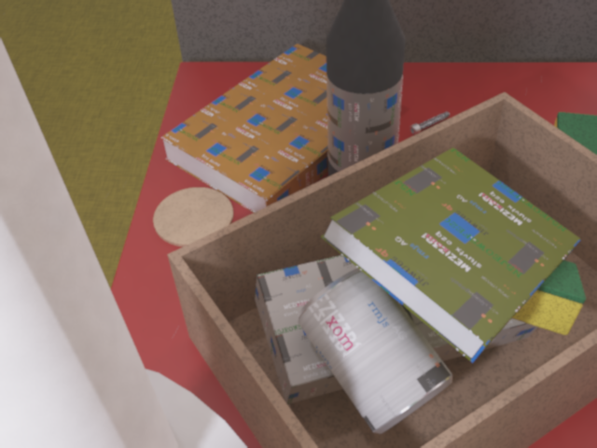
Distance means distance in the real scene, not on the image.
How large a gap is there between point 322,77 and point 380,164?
0.887ft

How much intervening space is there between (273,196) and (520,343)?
0.291 m

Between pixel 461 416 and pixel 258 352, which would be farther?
pixel 258 352

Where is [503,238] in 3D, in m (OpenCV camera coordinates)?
(0.163, 0.012, 0.582)

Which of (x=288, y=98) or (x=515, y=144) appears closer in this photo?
(x=515, y=144)

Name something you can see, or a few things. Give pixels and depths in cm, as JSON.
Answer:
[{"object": "coaster", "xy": [191, 215], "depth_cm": 80.4}, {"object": "book", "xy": [452, 247], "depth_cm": 54.7}, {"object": "bolt", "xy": [428, 123], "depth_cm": 88.7}]

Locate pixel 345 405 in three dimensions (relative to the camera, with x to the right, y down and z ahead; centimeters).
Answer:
(4.1, 15.8, 63.7)

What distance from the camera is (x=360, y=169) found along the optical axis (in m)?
0.672

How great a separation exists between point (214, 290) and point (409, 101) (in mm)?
410

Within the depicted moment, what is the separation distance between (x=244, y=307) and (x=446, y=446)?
10.79 inches

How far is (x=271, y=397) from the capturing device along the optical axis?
0.514m

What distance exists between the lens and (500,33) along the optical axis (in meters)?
1.006

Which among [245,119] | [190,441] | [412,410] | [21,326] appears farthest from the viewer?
[245,119]

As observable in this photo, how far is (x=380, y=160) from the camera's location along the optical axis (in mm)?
680

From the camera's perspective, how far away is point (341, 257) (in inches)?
25.22

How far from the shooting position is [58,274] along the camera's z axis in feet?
0.786

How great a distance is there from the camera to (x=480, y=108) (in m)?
0.725

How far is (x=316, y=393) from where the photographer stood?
0.620m
